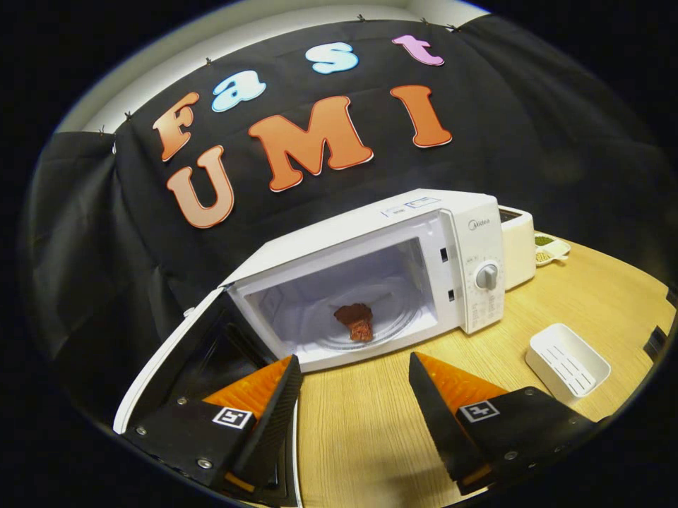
Estimate, in the real 3D scene, the distance from pixel (301, 224) to the food seen at (356, 321). Measure in millimetres. Roughly is fine. Number only.
456

Pixel (172, 195) to the white appliance seen at (518, 247), how far in millimetres? Roughly is fine. Number only.
1079

Estimate the distance between the camera and pixel (236, 227). Measure in millimetres. Roughly is fine. Number only.
748

Where along the depth axis is the white appliance seen at (518, 247), counting from the camera in millimetres? Roughly is fine. Number only.
340

Say which is nearer to the lens: pixel (172, 195) or pixel (453, 254).
pixel (453, 254)

Which of these is closer to the viewer: pixel (301, 224) or the food seen at (356, 321)?
food seen at (356, 321)

